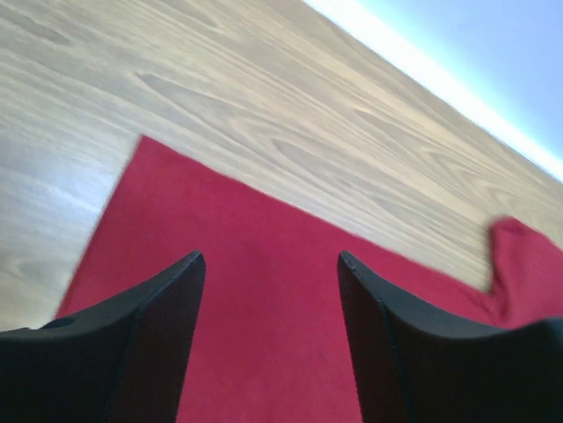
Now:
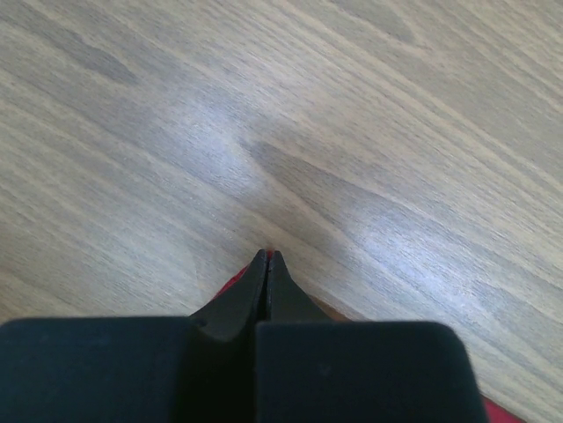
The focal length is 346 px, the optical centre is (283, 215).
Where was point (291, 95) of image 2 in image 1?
[160, 51]
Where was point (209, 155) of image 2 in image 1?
[119, 82]
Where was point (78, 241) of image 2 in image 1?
[39, 136]
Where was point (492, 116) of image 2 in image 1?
[260, 59]
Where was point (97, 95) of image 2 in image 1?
[46, 50]
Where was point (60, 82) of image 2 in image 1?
[20, 43]
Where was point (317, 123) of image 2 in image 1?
[176, 64]
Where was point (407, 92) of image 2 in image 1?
[218, 49]
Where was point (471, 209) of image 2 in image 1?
[261, 103]
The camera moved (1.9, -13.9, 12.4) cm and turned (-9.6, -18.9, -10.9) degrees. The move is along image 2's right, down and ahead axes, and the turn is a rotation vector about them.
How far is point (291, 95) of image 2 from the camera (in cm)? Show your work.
Same point in image 1: (160, 51)
Lens distortion: small
Corrected for the turn = (160, 51) rotated by (9.6, 18.9, 10.9) degrees = (312, -28)
Parallax in y = -28 - 95 = -123 px
Pixels from centre = -28 - 215 = -243 px
Depth = (focal length · move down - pixels from centre · move ahead) / parallax = (346 · (-13.9) - (-243) · 12.4) / (-123) = (-4809.4 - (-3013.2)) / (-123) = -1796.2 / (-123) = 14.6 cm
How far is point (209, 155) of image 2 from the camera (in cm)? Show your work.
Same point in image 1: (119, 82)
Lens distortion: small
Corrected for the turn = (119, 82) rotated by (9.6, 18.9, 10.9) degrees = (268, 6)
Parallax in y = 6 - 155 = -149 px
Pixels from centre = 6 - 215 = -209 px
Depth = (focal length · move down - pixels from centre · move ahead) / parallax = (346 · (-13.9) - (-209) · 12.4) / (-149) = (-4809.4 - (-2591.6)) / (-149) = -2217.8 / (-149) = 14.9 cm
